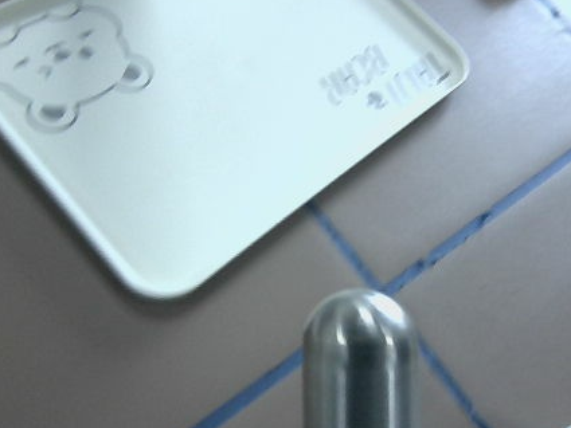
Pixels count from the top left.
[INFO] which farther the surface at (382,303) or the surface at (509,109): the surface at (509,109)
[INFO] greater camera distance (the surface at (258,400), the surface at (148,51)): the surface at (148,51)
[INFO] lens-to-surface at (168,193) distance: 44.6cm
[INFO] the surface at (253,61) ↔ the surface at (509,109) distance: 24.2cm
